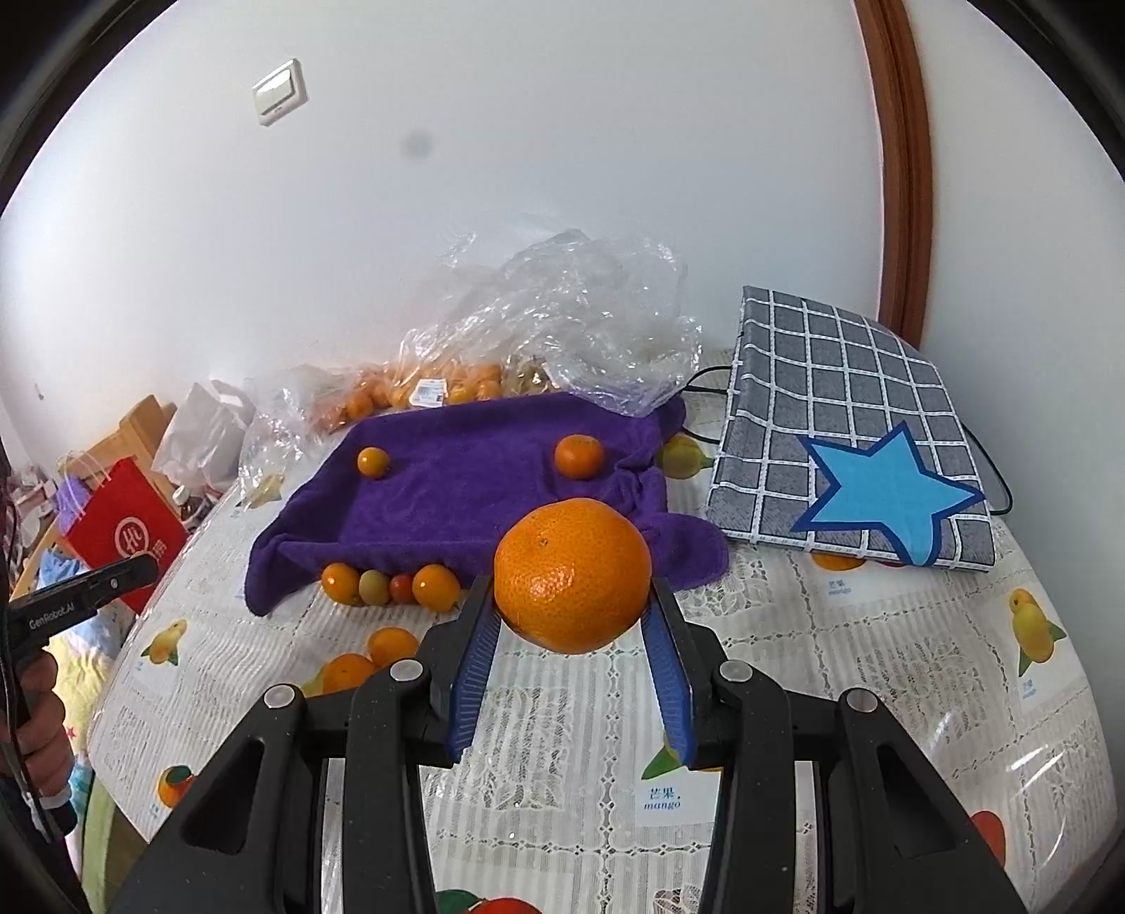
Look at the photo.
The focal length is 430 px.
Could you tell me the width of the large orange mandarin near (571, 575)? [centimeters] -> Somewhere near 3.9 cm.
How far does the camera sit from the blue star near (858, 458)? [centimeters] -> Depth: 29.8 cm.
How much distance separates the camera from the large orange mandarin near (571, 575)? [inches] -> 3.8 in or so.
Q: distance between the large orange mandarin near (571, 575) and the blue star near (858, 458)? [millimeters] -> roughly 312 mm
